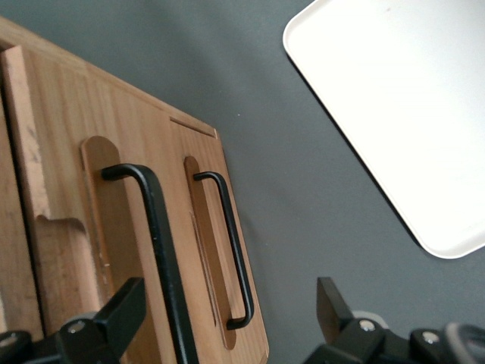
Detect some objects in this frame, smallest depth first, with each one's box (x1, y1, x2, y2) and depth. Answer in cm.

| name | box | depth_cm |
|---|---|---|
| wooden cabinet | [0, 20, 268, 364] | 15.8 |
| white tray | [283, 0, 485, 259] | 37.2 |

